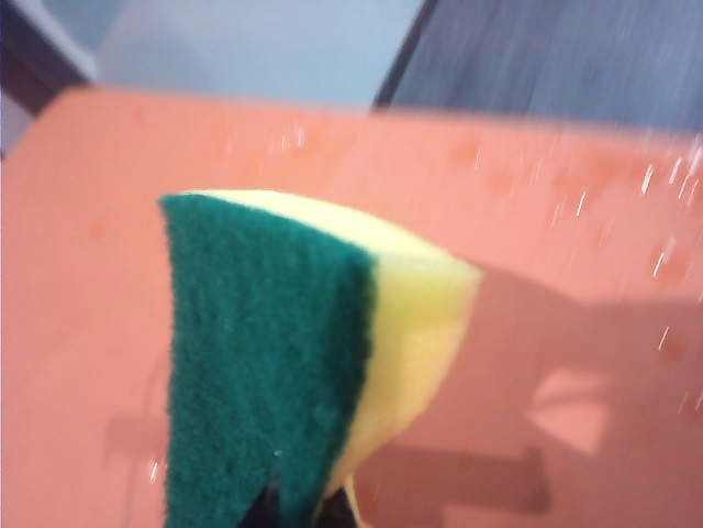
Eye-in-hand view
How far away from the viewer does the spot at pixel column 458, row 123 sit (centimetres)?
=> 27.7
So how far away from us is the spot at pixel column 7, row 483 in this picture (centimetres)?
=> 25.8
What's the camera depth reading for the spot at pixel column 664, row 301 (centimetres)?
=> 20.1
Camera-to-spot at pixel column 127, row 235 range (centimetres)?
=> 31.9
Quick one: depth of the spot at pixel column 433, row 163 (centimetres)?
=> 26.9
